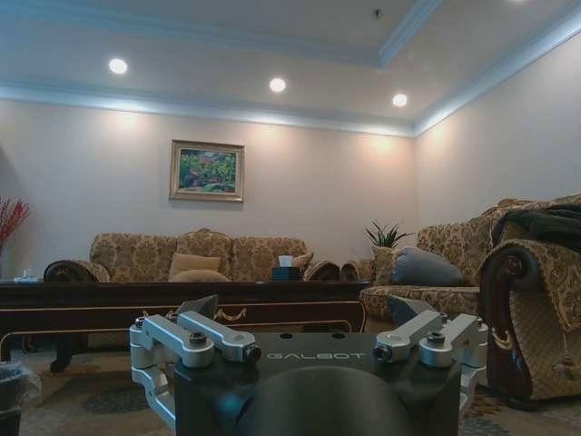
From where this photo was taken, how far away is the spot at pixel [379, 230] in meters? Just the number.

4.05

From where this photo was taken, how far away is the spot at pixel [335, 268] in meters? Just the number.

3.02

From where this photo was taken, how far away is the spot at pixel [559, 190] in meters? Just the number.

2.68

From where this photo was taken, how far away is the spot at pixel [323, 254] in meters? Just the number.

4.05

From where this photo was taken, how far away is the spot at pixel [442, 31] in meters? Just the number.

2.96

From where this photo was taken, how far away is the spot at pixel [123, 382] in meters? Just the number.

1.82

